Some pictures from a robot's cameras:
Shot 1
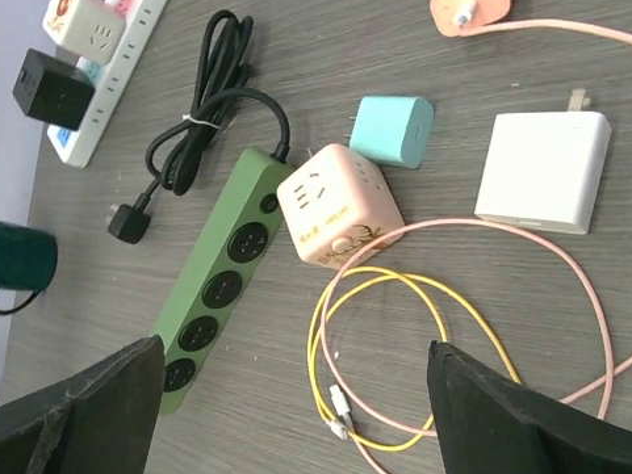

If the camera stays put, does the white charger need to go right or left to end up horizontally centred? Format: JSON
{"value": "left"}
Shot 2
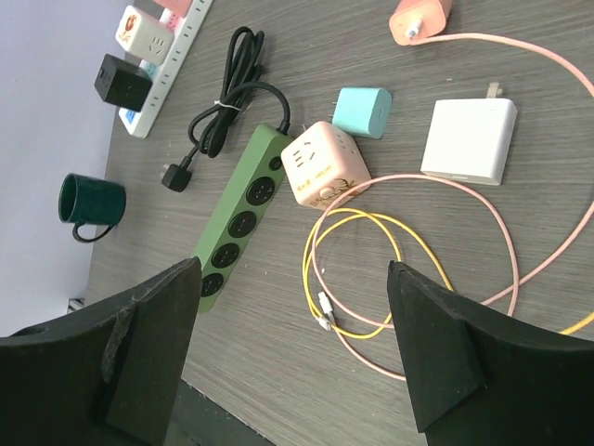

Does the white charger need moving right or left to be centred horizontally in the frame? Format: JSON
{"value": "left"}
